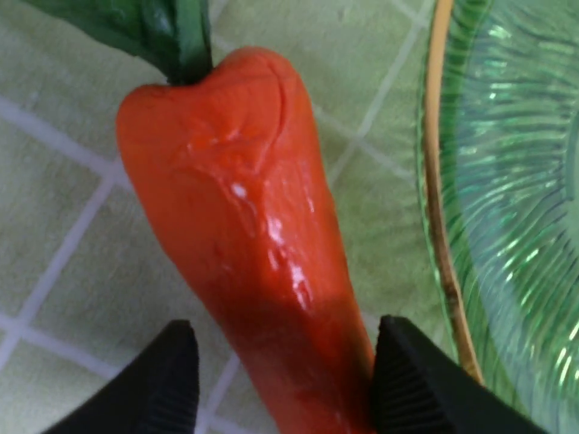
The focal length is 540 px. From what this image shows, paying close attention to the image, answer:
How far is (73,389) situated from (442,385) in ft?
0.26

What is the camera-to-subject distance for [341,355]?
10.6 cm

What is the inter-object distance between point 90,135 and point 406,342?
81mm

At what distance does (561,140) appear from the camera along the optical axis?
164mm

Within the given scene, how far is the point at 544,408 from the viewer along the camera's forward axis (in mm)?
152

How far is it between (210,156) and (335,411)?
0.06 metres

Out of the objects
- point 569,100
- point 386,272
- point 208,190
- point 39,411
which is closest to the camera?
point 208,190

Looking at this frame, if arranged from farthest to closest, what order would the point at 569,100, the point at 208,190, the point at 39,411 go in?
the point at 569,100
the point at 39,411
the point at 208,190

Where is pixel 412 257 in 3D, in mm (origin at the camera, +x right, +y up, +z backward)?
(33, -11, -147)

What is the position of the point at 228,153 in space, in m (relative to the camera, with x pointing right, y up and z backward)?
(-0.010, 0.011, -0.094)

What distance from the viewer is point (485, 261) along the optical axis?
0.494 ft

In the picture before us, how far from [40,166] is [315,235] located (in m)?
0.06

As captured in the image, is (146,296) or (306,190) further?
(146,296)

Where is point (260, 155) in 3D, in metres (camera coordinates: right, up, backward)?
(-0.005, 0.011, -0.094)

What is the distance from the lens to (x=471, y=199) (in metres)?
0.15

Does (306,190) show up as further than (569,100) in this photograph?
No

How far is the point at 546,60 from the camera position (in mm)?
163

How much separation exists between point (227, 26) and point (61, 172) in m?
0.05

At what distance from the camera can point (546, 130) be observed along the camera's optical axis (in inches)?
6.39

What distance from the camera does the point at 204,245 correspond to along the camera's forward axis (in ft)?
0.33

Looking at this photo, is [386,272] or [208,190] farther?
[386,272]

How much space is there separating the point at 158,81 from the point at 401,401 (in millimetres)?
87

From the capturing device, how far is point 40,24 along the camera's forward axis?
11.9cm
